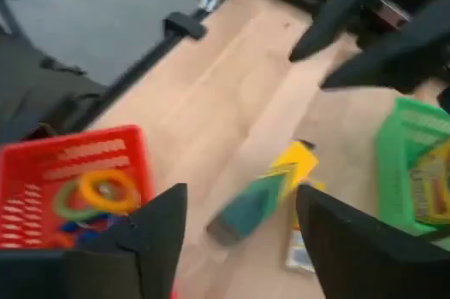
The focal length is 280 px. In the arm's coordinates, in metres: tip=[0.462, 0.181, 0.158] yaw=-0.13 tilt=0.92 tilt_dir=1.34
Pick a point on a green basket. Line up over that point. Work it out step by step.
Green basket: at (417, 124)
Going straight down, the gripper lands at: (207, 261)
Error right in the image ≈ 0.223 m
Error up in the image ≈ 0.138 m
Image right, in the arm's axes = (cos(yaw), sin(yaw)) = (cos(-0.13), sin(-0.13)) = (0.992, -0.130)
Image up, in the arm's axes = (-sin(yaw), cos(yaw)) = (0.130, 0.992)
Move = error right * image right + error up * image up = 0.223 * (0.992, -0.130) + 0.138 * (0.130, 0.992) = (0.239, 0.108) m
Goal = tip + move = (0.462, 0.181) + (0.239, 0.108) = (0.701, 0.289) m
Length of the move = sqrt(0.239^2 + 0.108^2) = 0.262 m
Lined up to begin with (within 0.02 m)? 0.262 >= 0.02, so no
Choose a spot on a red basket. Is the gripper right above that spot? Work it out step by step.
Red basket: at (36, 165)
Going straight down, the gripper lands at: (207, 261)
Error right in the image ≈ -0.158 m
Error up in the image ≈ 0.071 m
Image right, in the arm's axes = (cos(yaw), sin(yaw)) = (cos(-0.13), sin(-0.13)) = (0.992, -0.130)
Image up, in the arm's axes = (-sin(yaw), cos(yaw)) = (0.130, 0.992)
Move = error right * image right + error up * image up = -0.158 * (0.992, -0.130) + 0.071 * (0.130, 0.992) = (-0.148, 0.091) m
Goal = tip + move = (0.462, 0.181) + (-0.148, 0.091) = (0.314, 0.272) m
Length of the move = sqrt((-0.148)^2 + 0.091^2) = 0.174 m
Lined up (within 0.02 m)? 0.174 >= 0.02, so no
